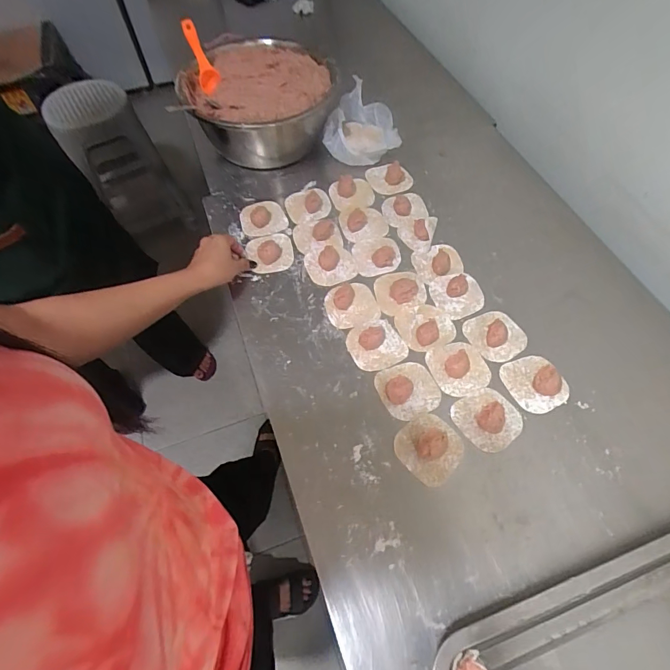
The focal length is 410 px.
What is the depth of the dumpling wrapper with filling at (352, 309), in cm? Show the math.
Opposite edges: (326, 314), (374, 296)
True span ~ 7.7 cm
Span in pixels = sqrt((374 - 326)**2 + (314 - 296)**2) = 51 px
Depth = focal length * true span / span in pixels = 410 * 7.7 / 51 = 61.9 cm
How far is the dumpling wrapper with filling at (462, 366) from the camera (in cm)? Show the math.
Opposite edges: (446, 344), (471, 394)
True span ~ 7.7 cm
Span in pixels = sqrt((471 - 446)**2 + (394 - 344)**2) = 56 px
Depth = focal length * true span / span in pixels = 410 * 7.7 / 56 = 56.4 cm
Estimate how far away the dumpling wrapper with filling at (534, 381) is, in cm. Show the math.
Opposite edges: (518, 358), (552, 410)
True span ~ 8.3 cm
Span in pixels = sqrt((552 - 518)**2 + (410 - 358)**2) = 62 px
Depth = focal length * true span / span in pixels = 410 * 8.3 / 62 = 54.9 cm
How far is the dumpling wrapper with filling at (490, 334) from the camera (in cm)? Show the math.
Opposite edges: (475, 316), (515, 357)
True span ~ 8.1 cm
Span in pixels = sqrt((515 - 475)**2 + (357 - 316)**2) = 57 px
Depth = focal length * true span / span in pixels = 410 * 8.1 / 57 = 58.3 cm
